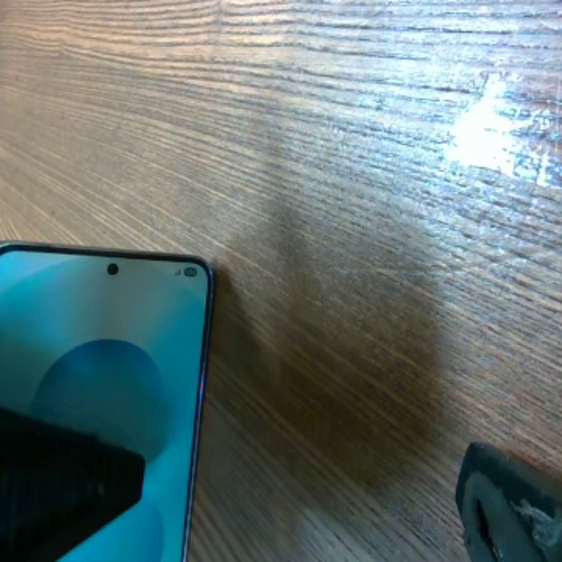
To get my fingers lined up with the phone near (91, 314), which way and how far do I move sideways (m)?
left 0.036m
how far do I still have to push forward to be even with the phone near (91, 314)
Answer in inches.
2.1in
